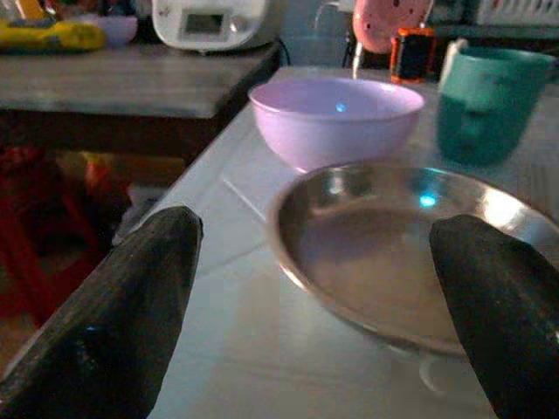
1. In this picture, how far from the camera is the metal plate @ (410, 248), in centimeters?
22.3cm
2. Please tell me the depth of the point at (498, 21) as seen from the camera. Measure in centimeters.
66.9cm
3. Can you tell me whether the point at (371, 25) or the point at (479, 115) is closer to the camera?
The point at (479, 115)
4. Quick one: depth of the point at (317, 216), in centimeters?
24.3cm
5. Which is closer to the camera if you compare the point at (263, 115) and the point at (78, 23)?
The point at (263, 115)
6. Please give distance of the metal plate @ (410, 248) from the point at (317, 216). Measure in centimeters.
6.3cm
